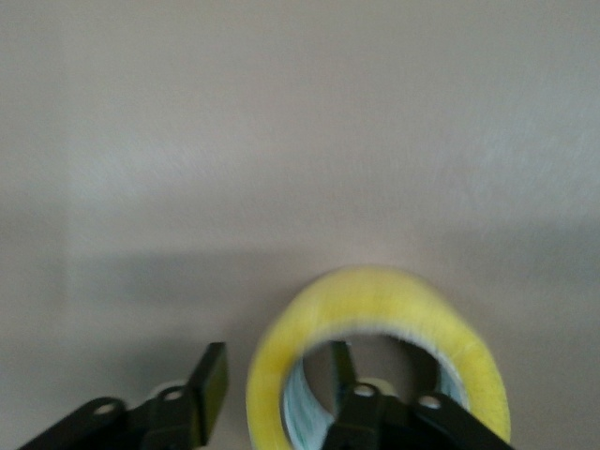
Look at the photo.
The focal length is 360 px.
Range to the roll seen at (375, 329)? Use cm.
Estimated at 15.0 cm.
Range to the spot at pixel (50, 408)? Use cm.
Estimated at 23.2 cm.
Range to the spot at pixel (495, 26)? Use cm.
Estimated at 19.0 cm.
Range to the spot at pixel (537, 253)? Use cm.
Estimated at 18.7 cm.
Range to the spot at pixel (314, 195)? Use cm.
Estimated at 20.3 cm.
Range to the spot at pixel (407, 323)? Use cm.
Estimated at 14.9 cm.
